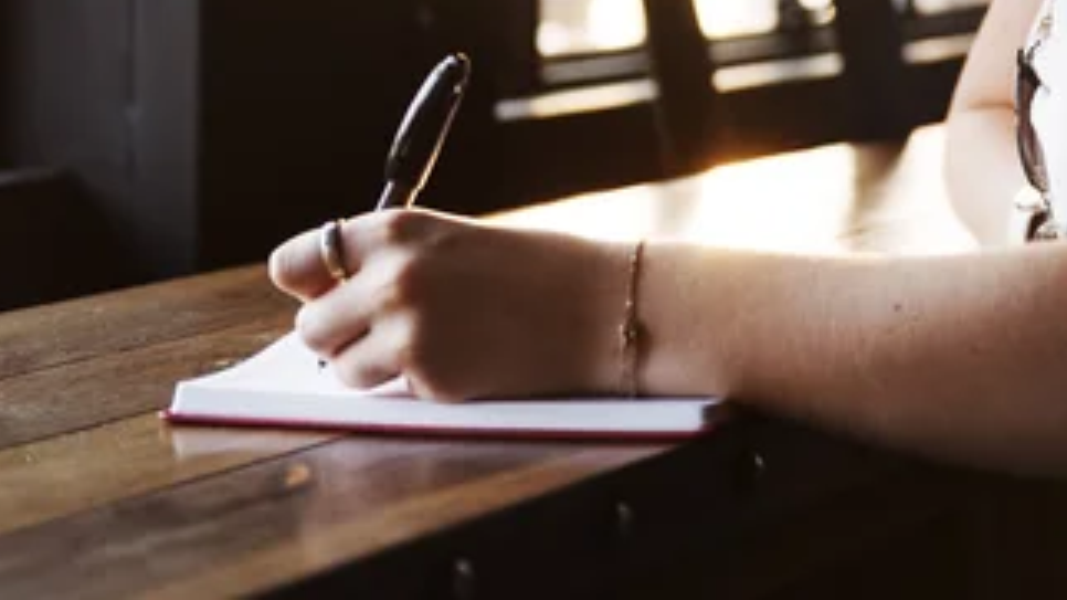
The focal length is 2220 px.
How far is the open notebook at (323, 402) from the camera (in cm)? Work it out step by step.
Edge pixels: (175, 384), (721, 409)
True size ≈ 26.5 cm
Size in pixels = sqrt((721 - 175)^2 + (409 - 384)^2) = 547 px
Distance from the camera = focal length * true size / size in pixels = 2220 * 26.5 / 547 = 107.6 cm
